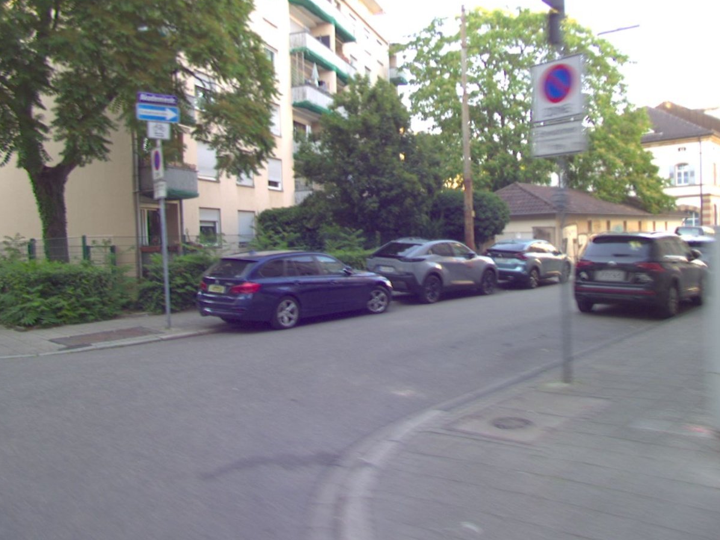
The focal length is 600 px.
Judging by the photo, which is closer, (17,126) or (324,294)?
(324,294)

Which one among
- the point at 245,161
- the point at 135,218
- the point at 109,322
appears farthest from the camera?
the point at 135,218

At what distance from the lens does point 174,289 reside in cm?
1357

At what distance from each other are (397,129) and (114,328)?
42.3ft

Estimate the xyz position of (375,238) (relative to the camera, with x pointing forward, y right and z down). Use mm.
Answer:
(22271, 604, -1165)

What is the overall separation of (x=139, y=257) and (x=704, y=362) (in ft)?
61.4

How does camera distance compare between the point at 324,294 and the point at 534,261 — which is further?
the point at 534,261

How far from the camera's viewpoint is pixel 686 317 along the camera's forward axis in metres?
12.2

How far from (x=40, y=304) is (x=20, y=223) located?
1349cm

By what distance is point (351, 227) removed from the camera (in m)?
22.5

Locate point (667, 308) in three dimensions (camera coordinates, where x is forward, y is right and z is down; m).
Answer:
(10.88, 5.62, 0.68)

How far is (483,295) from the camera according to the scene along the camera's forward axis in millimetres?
17137

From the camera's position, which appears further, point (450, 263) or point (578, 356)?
point (450, 263)

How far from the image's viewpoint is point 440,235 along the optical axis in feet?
77.8

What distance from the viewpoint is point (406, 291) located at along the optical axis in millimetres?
14728

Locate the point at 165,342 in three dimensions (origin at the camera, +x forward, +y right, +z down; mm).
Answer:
(10740, -3429, 1240)

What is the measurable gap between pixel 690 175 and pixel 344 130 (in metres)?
43.8

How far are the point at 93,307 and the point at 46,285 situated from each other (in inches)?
38.6

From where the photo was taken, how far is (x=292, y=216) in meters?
28.4

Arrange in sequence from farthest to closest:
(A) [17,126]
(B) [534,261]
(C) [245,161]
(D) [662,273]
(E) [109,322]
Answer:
(B) [534,261] → (C) [245,161] → (A) [17,126] → (E) [109,322] → (D) [662,273]

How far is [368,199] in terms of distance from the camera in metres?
21.4

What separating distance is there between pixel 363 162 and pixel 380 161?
62 cm

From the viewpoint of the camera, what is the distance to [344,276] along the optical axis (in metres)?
12.5
